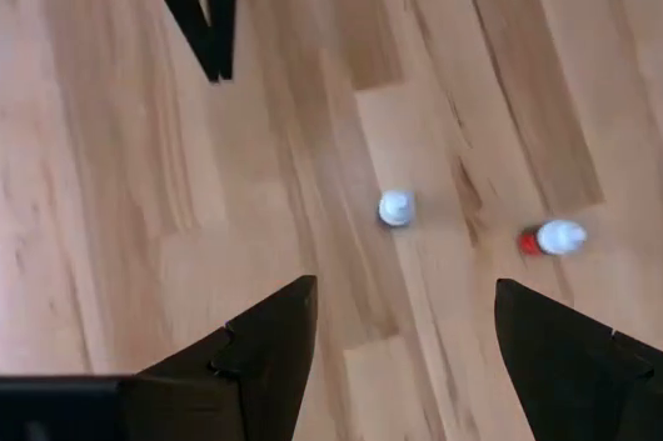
how wide the white-capped bottle at (397,208) is? Give it in m.
0.019 meters
Work out how far the red bottle at (552,237) is from the white-capped bottle at (397,208).
1: 0.206 meters
2: 0.081 meters
3: 0.051 meters
4: 0.129 meters
2
